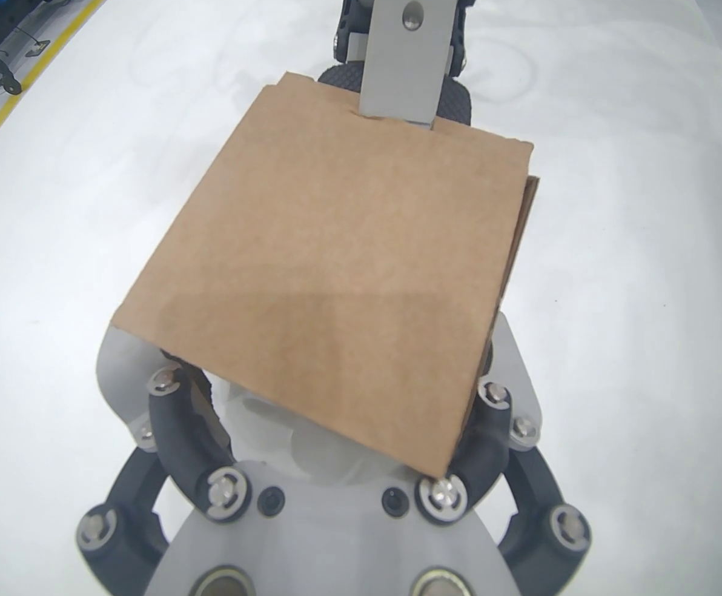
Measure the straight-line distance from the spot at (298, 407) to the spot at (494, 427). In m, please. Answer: 0.050 metres
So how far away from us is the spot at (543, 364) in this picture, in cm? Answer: 14.3 centimetres
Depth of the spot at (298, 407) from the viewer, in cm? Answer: 6.3 centimetres
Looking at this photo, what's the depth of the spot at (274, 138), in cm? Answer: 8.5 centimetres
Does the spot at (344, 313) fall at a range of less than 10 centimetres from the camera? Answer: yes
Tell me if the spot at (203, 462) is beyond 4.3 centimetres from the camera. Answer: yes
